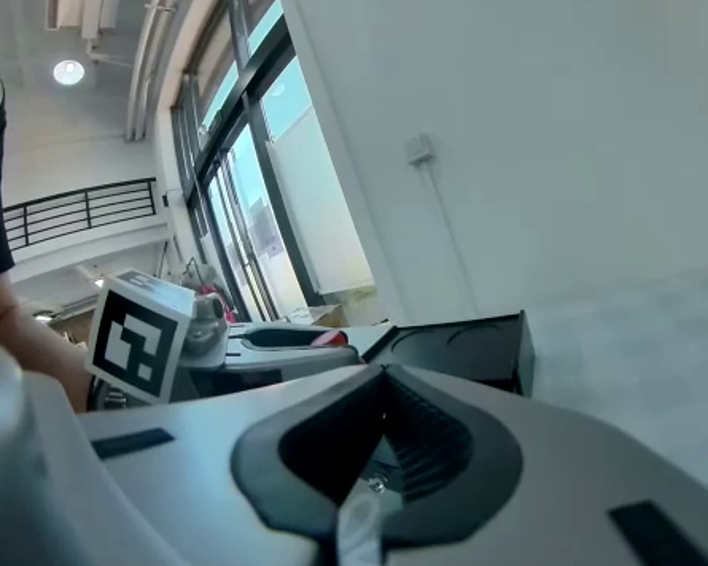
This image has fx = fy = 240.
1. Camera-to-spot at pixel x=220, y=162 range?
~2.20 m
2. Looking at this photo, what's the depth of the box near x=463, y=345?
~0.31 m
3. The spot at pixel x=336, y=315 and the spot at pixel x=285, y=161: which is further from the camera?
the spot at pixel x=285, y=161
4. Straight-line distance, the spot at pixel x=336, y=315 to the box near x=463, y=345?
~1.11 m
5. Which is farther from the spot the photo was taken from, the spot at pixel x=433, y=53 or the spot at pixel x=236, y=228?
the spot at pixel x=236, y=228
6. What's the distance from my viewpoint to the spot at pixel x=497, y=123?
~0.51 m
